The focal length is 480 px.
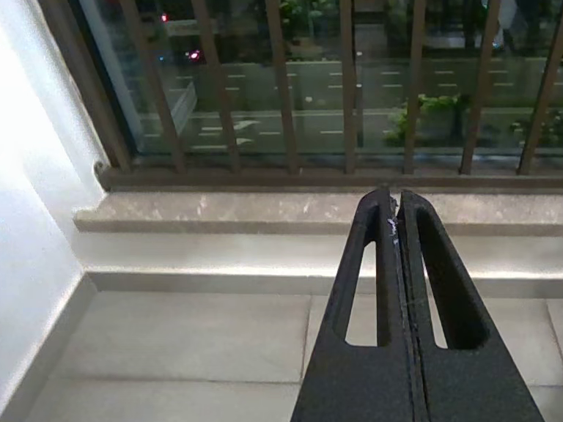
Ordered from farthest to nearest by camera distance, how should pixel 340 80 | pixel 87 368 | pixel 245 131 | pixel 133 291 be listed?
1. pixel 133 291
2. pixel 87 368
3. pixel 245 131
4. pixel 340 80

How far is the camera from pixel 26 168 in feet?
3.44

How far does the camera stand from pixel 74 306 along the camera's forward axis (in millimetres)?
1207

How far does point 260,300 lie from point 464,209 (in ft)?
1.76

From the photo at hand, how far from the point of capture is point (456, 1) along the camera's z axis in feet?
2.56

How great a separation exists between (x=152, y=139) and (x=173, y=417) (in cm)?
60.2

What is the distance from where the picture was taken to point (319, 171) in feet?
3.42

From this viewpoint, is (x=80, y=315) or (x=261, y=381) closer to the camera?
(x=261, y=381)

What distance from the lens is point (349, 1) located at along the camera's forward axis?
79.7 centimetres

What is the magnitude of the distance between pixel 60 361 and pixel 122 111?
1.910 feet

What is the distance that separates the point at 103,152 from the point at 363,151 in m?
0.56

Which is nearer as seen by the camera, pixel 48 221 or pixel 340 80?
pixel 340 80

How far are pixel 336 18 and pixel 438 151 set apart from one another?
1.136ft

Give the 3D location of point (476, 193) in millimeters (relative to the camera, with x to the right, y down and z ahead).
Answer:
(423, -41, 996)

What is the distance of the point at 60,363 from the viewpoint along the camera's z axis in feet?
3.79

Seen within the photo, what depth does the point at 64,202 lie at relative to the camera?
110.2 cm

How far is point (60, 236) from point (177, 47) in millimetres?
525

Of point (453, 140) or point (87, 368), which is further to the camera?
point (87, 368)

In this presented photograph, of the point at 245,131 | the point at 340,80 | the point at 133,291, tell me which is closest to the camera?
the point at 340,80

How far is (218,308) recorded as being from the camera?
1201 millimetres

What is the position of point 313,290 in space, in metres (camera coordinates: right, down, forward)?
(0.080, 0.193, 1.176)

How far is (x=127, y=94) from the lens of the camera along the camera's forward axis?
42.07 inches

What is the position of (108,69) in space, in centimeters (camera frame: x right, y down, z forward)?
(-34.5, -28.6, 103.7)
